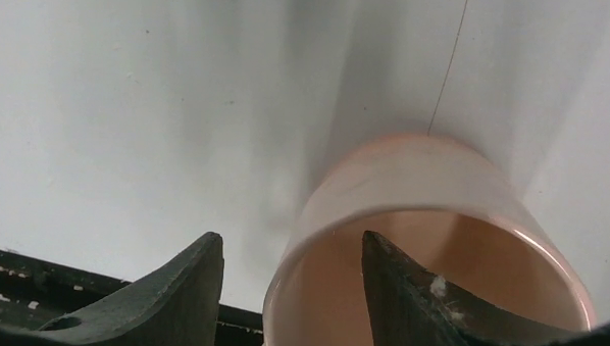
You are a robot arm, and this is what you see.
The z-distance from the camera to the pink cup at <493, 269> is 17 cm.
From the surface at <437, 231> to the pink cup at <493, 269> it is 3 cm.
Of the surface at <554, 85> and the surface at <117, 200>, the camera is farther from the surface at <117, 200>.
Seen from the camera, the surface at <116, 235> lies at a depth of 23 cm.
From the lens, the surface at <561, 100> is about 17 cm away.
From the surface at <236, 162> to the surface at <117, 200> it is 7 cm.
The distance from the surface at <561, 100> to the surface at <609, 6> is 3 cm.
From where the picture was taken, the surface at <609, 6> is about 16 cm away.
